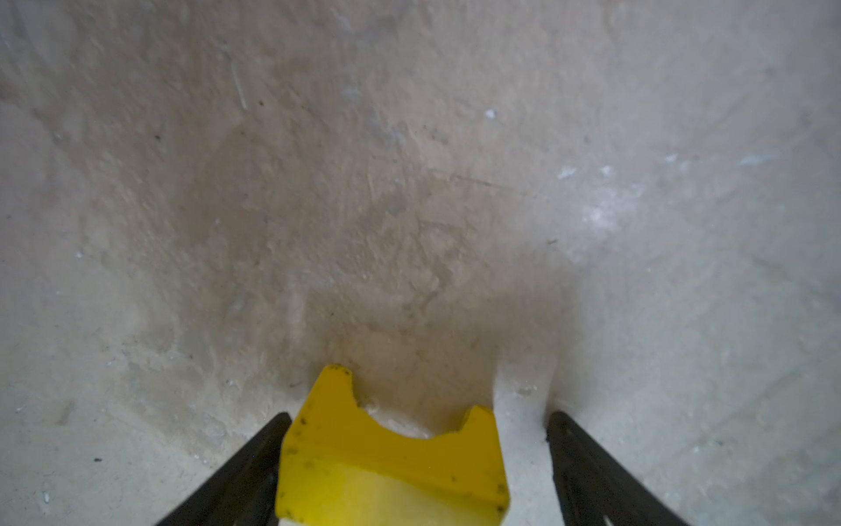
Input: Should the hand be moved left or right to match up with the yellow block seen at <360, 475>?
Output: left
